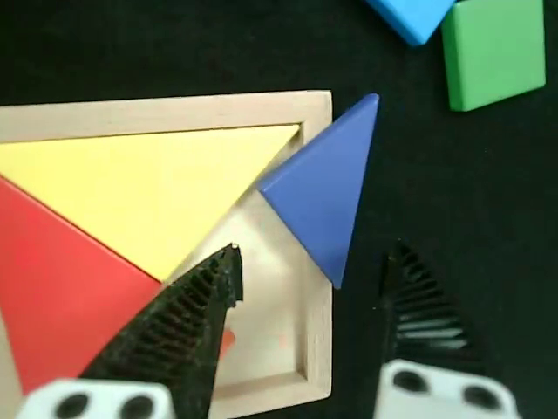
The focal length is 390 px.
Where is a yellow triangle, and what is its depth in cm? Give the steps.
Position in the image: (149, 183)
Edges: (148, 134), (158, 280)
Apparent size = sqrt((158 - 148)**2 + (280 - 134)**2) = 146 px
Physical size ~ 5.3 cm
Depth = focal length * physical size / apparent size = 390 * 5.3 / 146 = 14.2 cm
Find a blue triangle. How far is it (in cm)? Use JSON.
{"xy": [324, 196], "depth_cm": 14.7}
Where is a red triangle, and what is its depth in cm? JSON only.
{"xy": [61, 298], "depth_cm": 13.9}
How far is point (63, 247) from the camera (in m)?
0.134
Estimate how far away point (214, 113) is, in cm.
13.5
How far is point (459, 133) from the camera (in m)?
0.165
